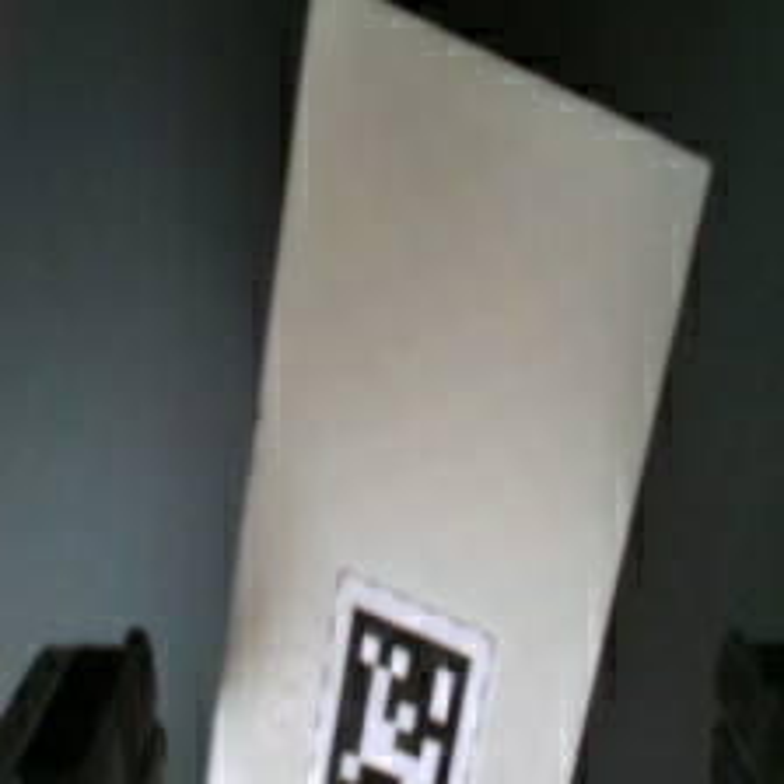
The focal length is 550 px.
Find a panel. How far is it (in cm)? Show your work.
Position in the image: (456, 386)
Edges: (265, 388), (650, 439)
Span in the image = sqrt((650 - 265)**2 + (439 - 388)**2) = 388 px
Physical span ~ 6.0 cm
Depth = focal length * physical span / span in the image = 550 * 6.0 / 388 = 8.5 cm
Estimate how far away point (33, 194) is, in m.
0.113
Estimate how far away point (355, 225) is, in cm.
8.3
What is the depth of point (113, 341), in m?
0.116
